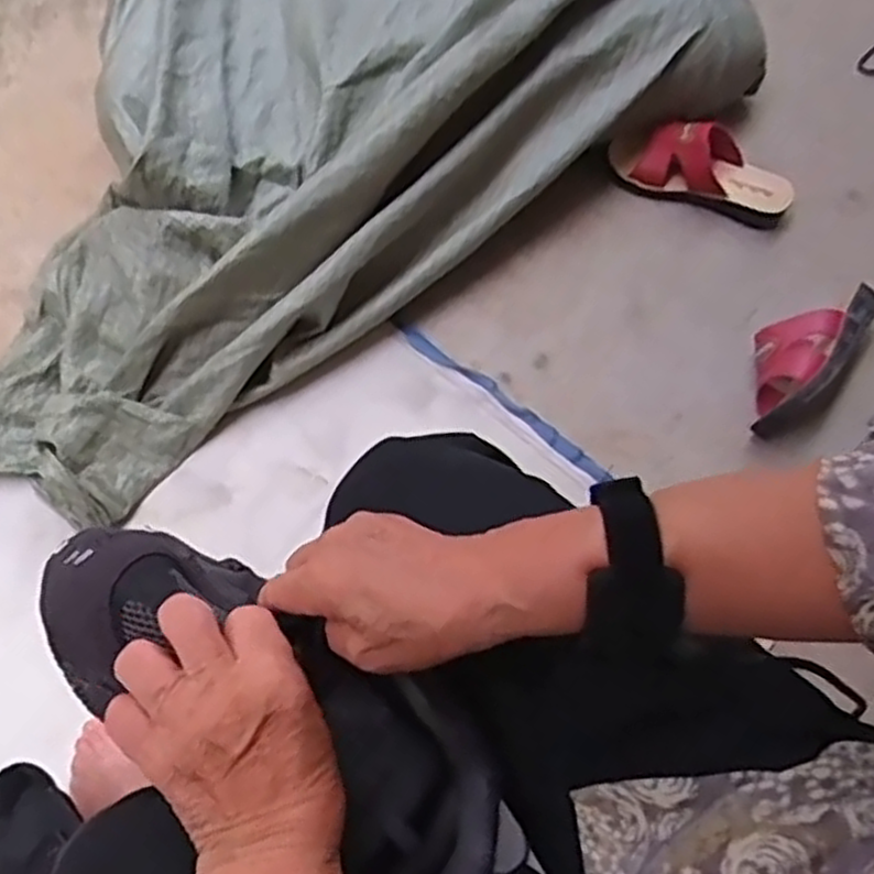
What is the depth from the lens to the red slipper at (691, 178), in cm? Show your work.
Edges: (609, 145), (794, 198)
True span across the view ≈ 24.8 cm
Apparent span = √((794 - 609)² + (198 - 145)²) = 192 px
Focal length ≈ 820 px
Distance from the camera = focal length × true span / apparent span = 820 × 24.8 / 192 = 105.9 cm
